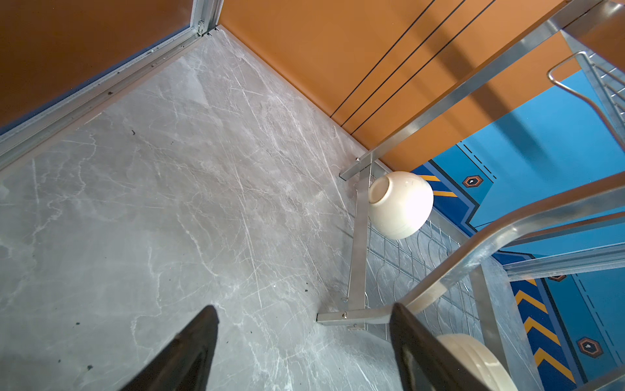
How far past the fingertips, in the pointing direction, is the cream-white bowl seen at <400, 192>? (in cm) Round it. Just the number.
24
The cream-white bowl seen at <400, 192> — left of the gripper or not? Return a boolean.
False
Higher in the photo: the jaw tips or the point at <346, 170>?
The point at <346, 170>
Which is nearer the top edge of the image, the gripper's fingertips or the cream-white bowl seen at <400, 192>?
The cream-white bowl seen at <400, 192>
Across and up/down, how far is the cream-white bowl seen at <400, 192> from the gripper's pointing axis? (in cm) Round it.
15 to the right, 7 down
